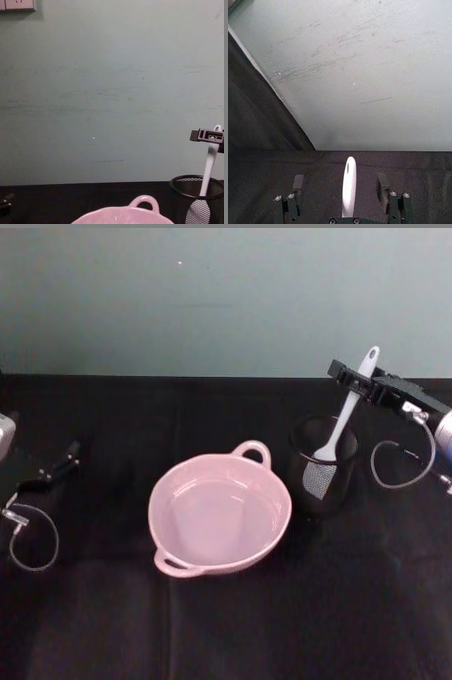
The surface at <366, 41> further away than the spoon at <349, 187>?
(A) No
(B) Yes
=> (B)
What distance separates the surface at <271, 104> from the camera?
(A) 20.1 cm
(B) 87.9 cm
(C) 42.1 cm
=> (B)
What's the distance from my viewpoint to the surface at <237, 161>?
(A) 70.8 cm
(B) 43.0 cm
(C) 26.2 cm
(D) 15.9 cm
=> (A)
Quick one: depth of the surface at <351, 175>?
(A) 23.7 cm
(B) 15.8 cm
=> (B)
